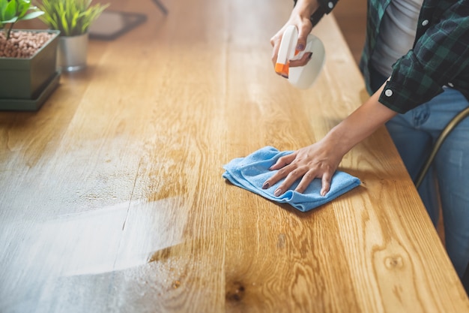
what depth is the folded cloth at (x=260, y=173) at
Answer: ~178cm
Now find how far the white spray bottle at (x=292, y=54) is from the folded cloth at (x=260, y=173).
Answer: ~31cm
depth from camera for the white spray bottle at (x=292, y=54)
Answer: ~191cm
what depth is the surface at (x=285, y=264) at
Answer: ~155cm
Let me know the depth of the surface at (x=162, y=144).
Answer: ~190cm
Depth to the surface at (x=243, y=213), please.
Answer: ~167cm
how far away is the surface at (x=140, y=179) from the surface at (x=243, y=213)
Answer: ~25cm
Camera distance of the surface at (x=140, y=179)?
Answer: ~177cm
